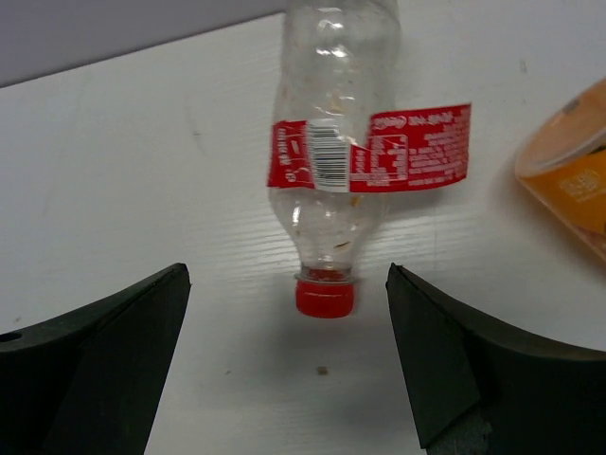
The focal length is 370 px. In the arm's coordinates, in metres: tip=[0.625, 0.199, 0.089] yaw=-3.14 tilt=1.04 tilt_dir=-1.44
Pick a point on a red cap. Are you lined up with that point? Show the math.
Red cap: at (329, 300)
Going straight down, the gripper lands at: (306, 276)
Offset right in the picture ≈ 0.011 m
Offset up in the picture ≈ -0.011 m
Picture right, in the arm's axes = (cos(yaw), sin(yaw)) = (cos(-3.14), sin(-3.14)) = (-1.000, -0.002)
Picture up, in the arm's axes = (-sin(yaw), cos(yaw)) = (0.002, -1.000)
Move = offset right · picture right + offset up · picture up = 0.011 · (-1.000, -0.002) + (-0.011) · (0.002, -1.000) = (-0.011, 0.011) m
Goal = tip + move = (0.625, 0.199) + (-0.011, 0.011) = (0.614, 0.210) m
Distance to move = √((-0.011)² + 0.011²) = 0.016 m
Lined up (within 0.02 m)? 0.016 < 0.02, so yes
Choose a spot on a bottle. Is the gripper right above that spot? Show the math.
Bottle: at (339, 43)
Going straight down, the gripper lands at: (306, 276)
Offset right in the picture ≈ 0.021 m
Offset up in the picture ≈ 0.099 m
Picture right, in the arm's axes = (cos(yaw), sin(yaw)) = (cos(-3.14), sin(-3.14)) = (-1.000, -0.002)
Picture up, in the arm's axes = (-sin(yaw), cos(yaw)) = (0.002, -1.000)
Move = offset right · picture right + offset up · picture up = 0.021 · (-1.000, -0.002) + 0.099 · (0.002, -1.000) = (-0.021, -0.099) m
Goal = tip + move = (0.625, 0.199) + (-0.021, -0.099) = (0.604, 0.100) m
Distance to move = √((-0.021)² + (-0.099)²) = 0.101 m
Lined up (within 0.02 m)? 0.101 ≥ 0.02, so no
